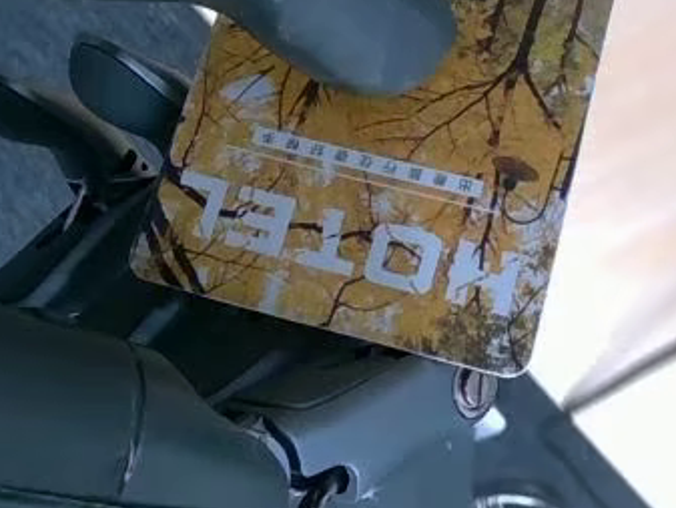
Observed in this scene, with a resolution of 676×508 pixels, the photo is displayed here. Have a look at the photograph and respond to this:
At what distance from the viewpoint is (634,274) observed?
0.307 metres

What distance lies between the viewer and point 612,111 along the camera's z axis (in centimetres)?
25.8

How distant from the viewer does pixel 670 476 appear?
1.318ft

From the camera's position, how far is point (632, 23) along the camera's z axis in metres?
0.238

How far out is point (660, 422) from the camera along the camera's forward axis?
37.1cm
